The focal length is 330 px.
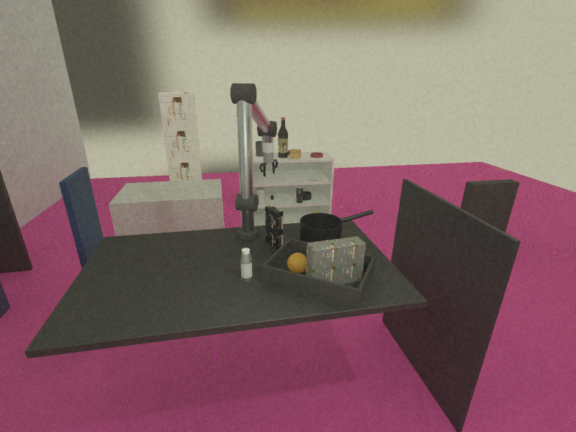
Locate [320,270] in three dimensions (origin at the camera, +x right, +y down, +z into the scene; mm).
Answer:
(121, 200, 1230)

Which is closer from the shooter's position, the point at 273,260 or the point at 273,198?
the point at 273,260

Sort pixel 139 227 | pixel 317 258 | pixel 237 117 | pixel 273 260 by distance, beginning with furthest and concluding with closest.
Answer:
1. pixel 139 227
2. pixel 237 117
3. pixel 273 260
4. pixel 317 258

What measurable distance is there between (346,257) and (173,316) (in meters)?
0.64

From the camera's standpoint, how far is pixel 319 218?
166.6cm

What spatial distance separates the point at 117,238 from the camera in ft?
5.36

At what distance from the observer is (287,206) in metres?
2.67

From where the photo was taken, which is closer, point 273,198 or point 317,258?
point 317,258

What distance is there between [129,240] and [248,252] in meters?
0.71

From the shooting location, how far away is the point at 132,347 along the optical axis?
2.01 metres

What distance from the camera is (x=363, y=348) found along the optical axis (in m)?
2.02

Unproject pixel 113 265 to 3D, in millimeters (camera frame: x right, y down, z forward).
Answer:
(-734, 207, 1404)

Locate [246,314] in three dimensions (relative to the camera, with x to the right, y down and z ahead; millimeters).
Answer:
(-139, 330, 1124)

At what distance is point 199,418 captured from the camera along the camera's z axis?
1596mm

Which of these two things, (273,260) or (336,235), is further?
(336,235)

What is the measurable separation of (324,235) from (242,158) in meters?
0.50

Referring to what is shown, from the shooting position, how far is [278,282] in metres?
1.26

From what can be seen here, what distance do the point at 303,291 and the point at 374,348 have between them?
1.05 metres

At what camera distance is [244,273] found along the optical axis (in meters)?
1.29

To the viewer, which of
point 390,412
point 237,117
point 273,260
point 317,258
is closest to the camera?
point 317,258

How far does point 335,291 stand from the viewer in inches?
45.94

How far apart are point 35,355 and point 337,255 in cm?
98.8

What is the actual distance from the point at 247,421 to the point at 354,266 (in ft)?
3.13
